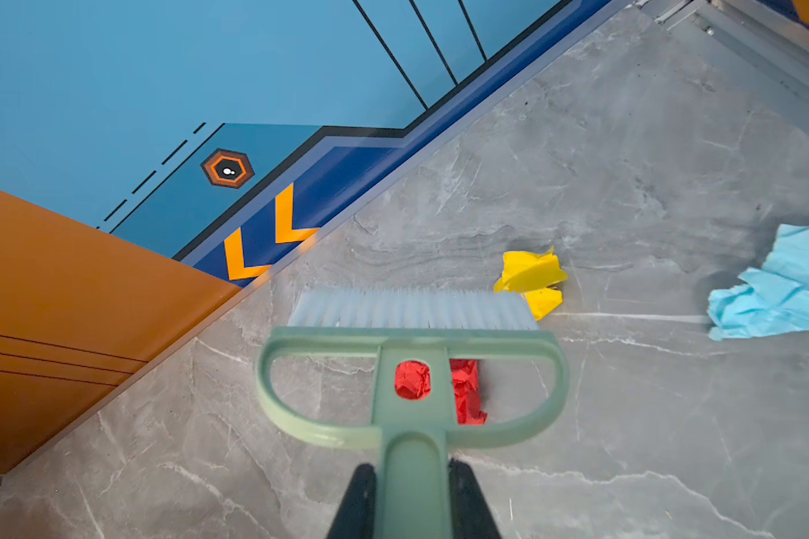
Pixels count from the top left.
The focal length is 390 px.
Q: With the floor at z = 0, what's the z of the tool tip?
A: The tips are 20 cm up.
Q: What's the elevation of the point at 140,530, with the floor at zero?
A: It's 0 cm up.
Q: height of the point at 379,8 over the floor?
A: Its height is 12 cm.
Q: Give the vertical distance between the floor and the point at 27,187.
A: Its height is 21 cm.
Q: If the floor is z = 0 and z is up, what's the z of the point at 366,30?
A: Its height is 12 cm.
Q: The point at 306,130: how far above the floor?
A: It's 9 cm up.
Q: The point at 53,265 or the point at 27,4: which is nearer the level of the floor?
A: It's the point at 53,265.
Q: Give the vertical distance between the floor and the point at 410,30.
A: Its height is 9 cm.
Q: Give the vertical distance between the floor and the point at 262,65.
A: Its height is 15 cm.
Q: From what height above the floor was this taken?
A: The camera is at 30 cm.
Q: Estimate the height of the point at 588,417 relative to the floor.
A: Its height is 0 cm.
